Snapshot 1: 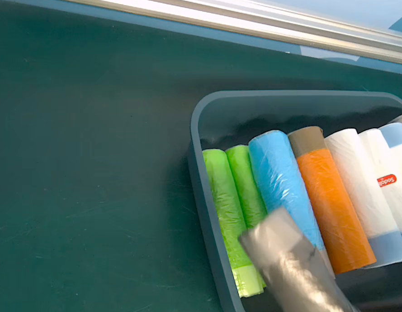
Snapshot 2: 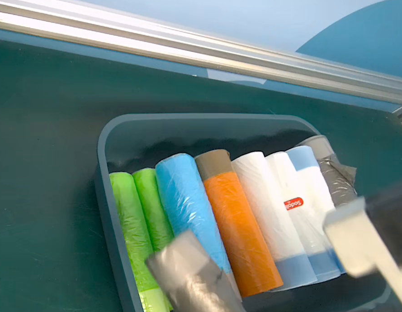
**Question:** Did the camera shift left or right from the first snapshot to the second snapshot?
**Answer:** Right.

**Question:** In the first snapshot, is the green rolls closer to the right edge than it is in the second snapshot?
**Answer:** Yes.

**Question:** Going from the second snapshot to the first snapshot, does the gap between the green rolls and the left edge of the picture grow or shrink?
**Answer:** Grow.

